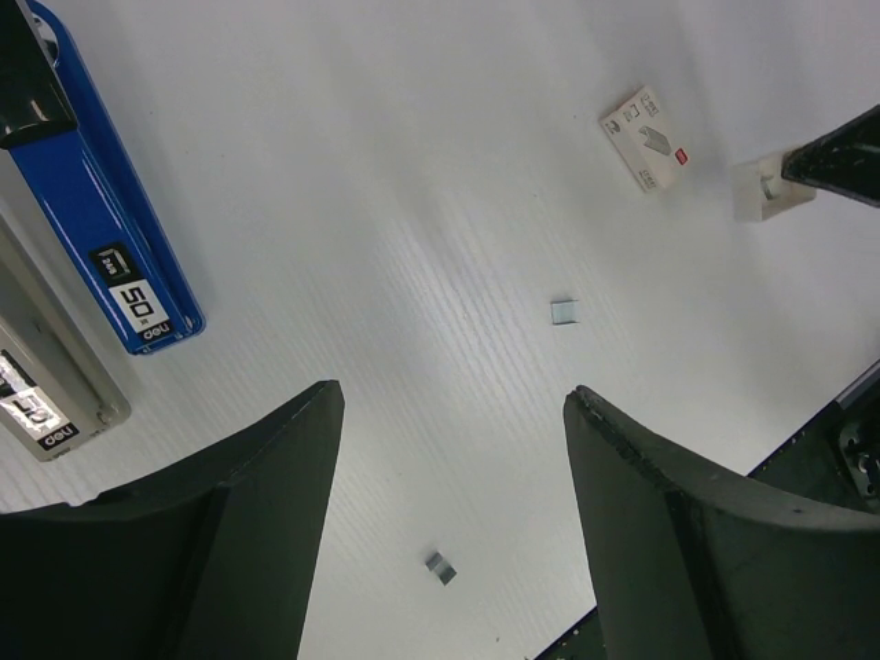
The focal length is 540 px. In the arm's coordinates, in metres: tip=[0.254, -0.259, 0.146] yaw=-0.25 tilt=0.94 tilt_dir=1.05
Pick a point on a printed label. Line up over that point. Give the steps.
Printed label: pixel (25, 402)
Where the gripper would land: (365, 373)
Error right in the image ≈ -0.132 m
Error up in the image ≈ -0.006 m
Image right, in the arm's axes = (cos(yaw), sin(yaw)) = (cos(-0.25), sin(-0.25)) = (0.969, -0.247)
Image up, in the arm's axes = (-sin(yaw), cos(yaw)) = (0.247, 0.969)
Move = error right × image right + error up × image up = -0.132 × (0.969, -0.247) + (-0.006) × (0.247, 0.969) = (-0.129, 0.027) m
Goal = tip + move = (0.254, -0.259) + (-0.129, 0.027) = (0.125, -0.232) m
Distance to move = √((-0.129)² + 0.027²) = 0.132 m
Lined up already (within 0.02 m)? 0.132 ≥ 0.02, so no
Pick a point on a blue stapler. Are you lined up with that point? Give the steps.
Blue stapler: pixel (59, 136)
Where the gripper would land: (365, 373)
Error right in the image ≈ -0.116 m
Error up in the image ≈ 0.087 m
Image right, in the arm's axes = (cos(yaw), sin(yaw)) = (cos(-0.25), sin(-0.25)) = (0.969, -0.247)
Image up, in the arm's axes = (-sin(yaw), cos(yaw)) = (0.247, 0.969)
Move = error right × image right + error up × image up = -0.116 × (0.969, -0.247) + 0.087 × (0.247, 0.969) = (-0.091, 0.113) m
Goal = tip + move = (0.254, -0.259) + (-0.091, 0.113) = (0.163, -0.146) m
Distance to move = √((-0.091)² + 0.113²) = 0.145 m
Lined up (within 0.02 m)? 0.145 ≥ 0.02, so no
